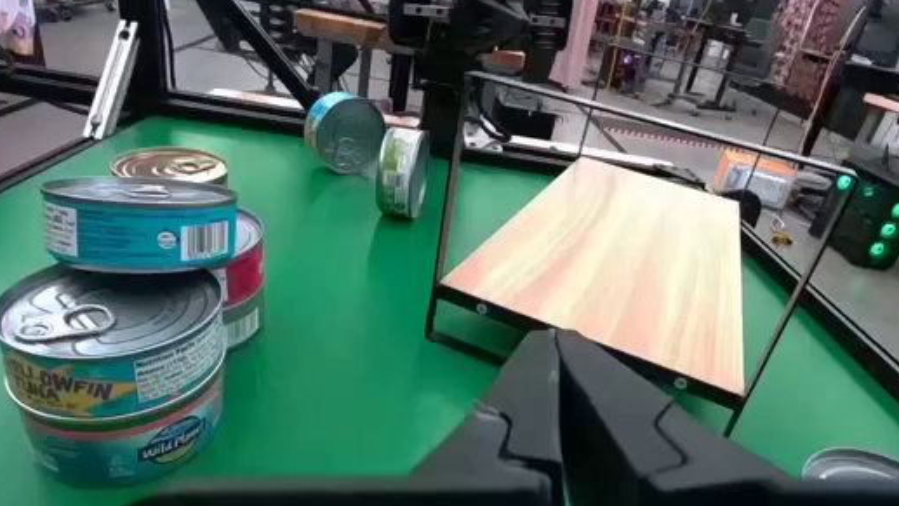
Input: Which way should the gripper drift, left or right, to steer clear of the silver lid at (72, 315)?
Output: Right
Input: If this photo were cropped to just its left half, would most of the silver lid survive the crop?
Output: Yes
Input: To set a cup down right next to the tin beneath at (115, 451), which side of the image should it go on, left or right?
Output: Left
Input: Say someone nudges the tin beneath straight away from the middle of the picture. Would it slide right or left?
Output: Left
